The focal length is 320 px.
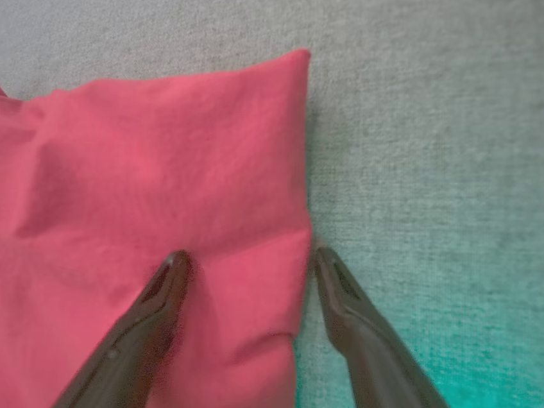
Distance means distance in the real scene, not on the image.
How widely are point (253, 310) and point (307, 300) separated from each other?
17 mm

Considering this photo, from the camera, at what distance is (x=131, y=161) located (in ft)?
0.330

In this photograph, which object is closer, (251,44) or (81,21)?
(251,44)

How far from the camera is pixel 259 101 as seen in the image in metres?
0.095

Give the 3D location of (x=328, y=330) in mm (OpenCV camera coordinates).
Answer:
(15, 34, 83)

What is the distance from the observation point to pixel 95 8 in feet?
0.553

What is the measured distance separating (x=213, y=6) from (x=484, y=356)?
148 mm

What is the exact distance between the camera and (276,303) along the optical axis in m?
0.089

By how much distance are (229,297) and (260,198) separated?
3.2cm

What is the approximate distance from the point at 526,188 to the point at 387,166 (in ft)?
0.106

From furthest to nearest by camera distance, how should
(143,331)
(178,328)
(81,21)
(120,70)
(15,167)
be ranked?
(81,21), (120,70), (15,167), (178,328), (143,331)

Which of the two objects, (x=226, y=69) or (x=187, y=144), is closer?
(x=187, y=144)

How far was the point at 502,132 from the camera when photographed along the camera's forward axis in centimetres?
8.4

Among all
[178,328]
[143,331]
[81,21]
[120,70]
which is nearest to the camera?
[143,331]

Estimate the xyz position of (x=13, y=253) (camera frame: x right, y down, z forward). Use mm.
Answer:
(-97, 18, 108)

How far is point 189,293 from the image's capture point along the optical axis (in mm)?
97

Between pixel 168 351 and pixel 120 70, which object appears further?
pixel 120 70

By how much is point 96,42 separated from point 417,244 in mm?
174

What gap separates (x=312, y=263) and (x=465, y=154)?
0.049 m

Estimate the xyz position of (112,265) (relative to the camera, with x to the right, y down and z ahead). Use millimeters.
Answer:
(-53, 20, 100)

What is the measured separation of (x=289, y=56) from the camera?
0.309 ft

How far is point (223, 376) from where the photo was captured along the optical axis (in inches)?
3.41

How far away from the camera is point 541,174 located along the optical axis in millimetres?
79
